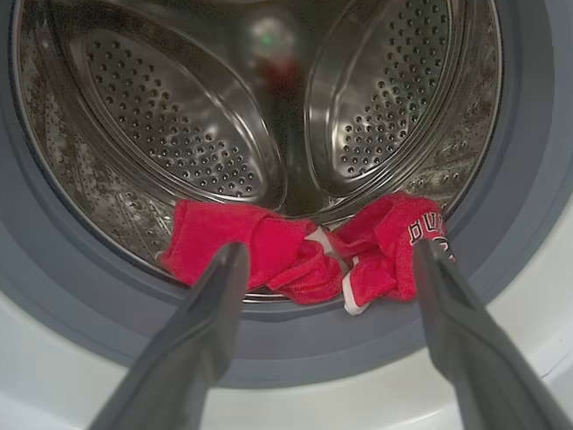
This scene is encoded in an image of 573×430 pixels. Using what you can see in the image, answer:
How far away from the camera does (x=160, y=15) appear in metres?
0.51

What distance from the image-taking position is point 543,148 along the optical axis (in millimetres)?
211

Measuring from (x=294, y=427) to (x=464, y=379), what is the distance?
0.922 ft

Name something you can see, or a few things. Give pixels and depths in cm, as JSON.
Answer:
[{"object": "drum", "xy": [163, 114], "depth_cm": 56.8}]

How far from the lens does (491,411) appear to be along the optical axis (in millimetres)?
60

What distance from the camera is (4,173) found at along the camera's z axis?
0.769 feet

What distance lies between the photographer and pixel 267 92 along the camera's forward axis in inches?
21.52

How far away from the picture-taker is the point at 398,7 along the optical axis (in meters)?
0.49

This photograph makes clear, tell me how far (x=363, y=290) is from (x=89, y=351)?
17.9 centimetres

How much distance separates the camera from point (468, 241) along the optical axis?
26.5 centimetres

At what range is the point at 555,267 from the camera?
25.1 centimetres

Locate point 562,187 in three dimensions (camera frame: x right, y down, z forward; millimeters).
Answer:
(153, -15, 220)

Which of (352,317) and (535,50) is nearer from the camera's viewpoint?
(535,50)

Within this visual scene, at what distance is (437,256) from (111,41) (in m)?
0.54

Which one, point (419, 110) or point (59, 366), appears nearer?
point (59, 366)

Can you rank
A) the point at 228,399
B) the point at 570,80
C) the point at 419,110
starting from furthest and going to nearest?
the point at 419,110
the point at 228,399
the point at 570,80

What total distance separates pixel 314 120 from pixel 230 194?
0.16m

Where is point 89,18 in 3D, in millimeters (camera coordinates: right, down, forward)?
(-227, -228, 511)
